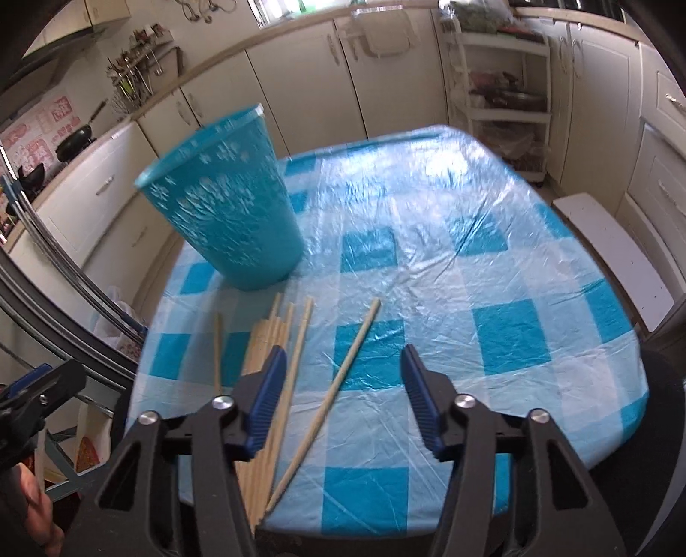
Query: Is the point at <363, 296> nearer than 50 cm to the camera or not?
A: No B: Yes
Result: B: Yes
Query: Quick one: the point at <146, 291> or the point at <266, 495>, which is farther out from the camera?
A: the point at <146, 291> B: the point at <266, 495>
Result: A: the point at <146, 291>
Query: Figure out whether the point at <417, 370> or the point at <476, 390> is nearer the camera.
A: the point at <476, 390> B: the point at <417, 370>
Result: B: the point at <417, 370>
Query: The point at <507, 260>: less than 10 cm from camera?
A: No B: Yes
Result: A: No
